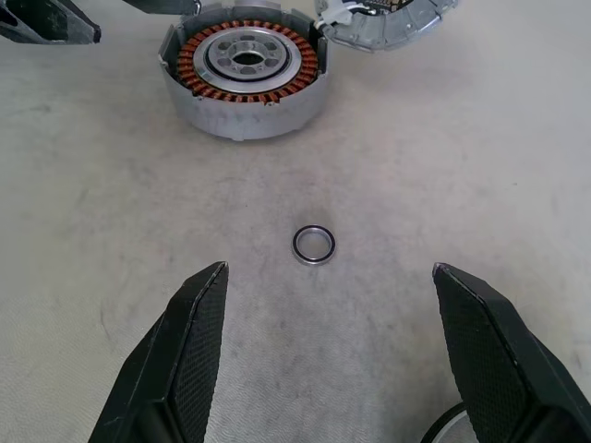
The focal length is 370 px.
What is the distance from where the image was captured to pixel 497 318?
74 mm

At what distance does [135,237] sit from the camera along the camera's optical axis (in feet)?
0.520

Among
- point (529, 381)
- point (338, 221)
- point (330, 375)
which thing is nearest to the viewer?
point (529, 381)

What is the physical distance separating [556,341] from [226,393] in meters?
0.128

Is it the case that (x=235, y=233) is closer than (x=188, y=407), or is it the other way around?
(x=188, y=407)

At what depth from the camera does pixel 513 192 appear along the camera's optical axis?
18.0 cm

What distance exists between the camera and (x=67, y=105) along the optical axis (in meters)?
0.199

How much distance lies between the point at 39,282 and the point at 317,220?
118mm

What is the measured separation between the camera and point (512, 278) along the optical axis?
0.155 meters

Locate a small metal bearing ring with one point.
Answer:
(314, 244)

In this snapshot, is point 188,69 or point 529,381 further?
point 188,69

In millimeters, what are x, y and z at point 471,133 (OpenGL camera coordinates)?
(101, 48, -202)

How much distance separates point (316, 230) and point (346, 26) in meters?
0.118

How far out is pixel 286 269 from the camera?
15.6 cm

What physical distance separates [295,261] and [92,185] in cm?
10.3

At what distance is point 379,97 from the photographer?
0.215m

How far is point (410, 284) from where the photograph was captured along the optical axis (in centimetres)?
15.3

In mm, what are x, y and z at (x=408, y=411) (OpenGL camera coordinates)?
(42, -68, -127)
